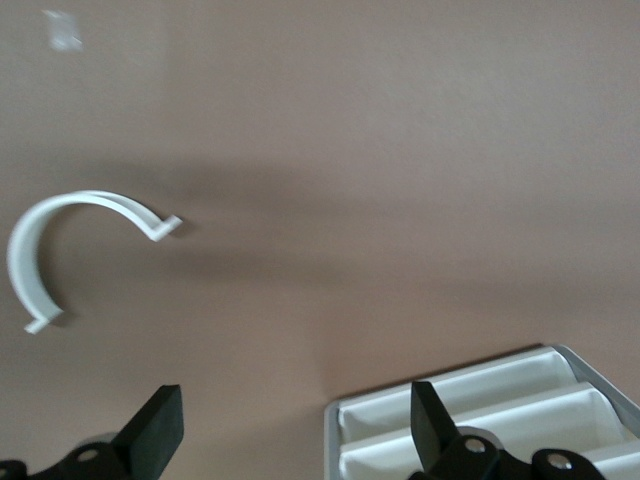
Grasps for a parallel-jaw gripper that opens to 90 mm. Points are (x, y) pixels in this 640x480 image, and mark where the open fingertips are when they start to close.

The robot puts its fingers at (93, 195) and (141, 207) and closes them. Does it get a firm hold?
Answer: No

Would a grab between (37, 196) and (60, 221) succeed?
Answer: Yes

